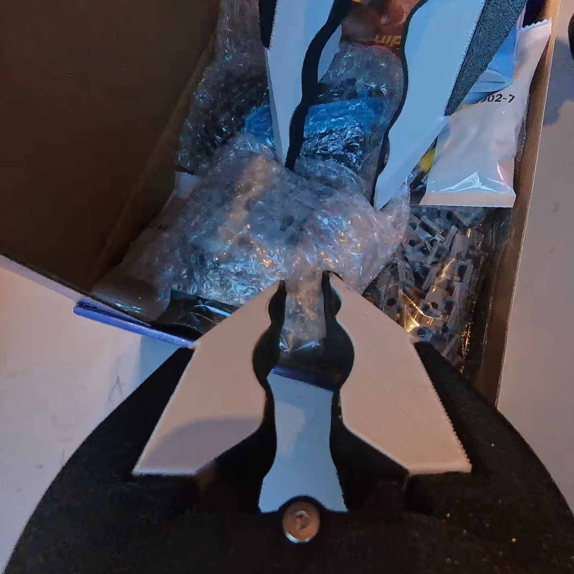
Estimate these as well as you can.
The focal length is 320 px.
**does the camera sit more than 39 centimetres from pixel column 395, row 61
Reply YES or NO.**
NO

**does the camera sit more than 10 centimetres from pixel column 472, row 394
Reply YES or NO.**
NO

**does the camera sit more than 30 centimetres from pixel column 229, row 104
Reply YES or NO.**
NO

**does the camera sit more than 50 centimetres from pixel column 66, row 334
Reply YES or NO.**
NO

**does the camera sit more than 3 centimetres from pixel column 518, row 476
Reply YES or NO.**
YES

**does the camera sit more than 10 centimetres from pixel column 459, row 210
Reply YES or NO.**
YES

